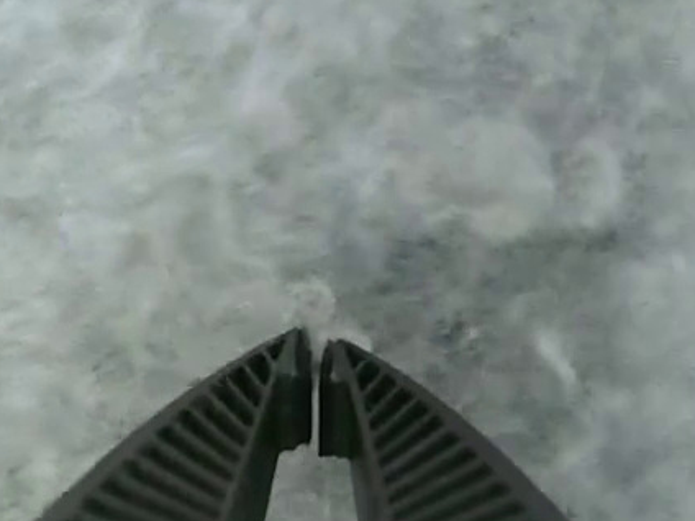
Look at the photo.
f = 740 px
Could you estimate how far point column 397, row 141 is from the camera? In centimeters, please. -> 16.9 cm
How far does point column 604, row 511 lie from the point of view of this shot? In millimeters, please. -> 144 mm
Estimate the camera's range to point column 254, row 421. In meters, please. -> 0.109 m
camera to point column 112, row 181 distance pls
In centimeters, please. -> 17.7 cm
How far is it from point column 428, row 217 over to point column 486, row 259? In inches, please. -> 0.6 in
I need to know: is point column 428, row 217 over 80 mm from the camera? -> yes
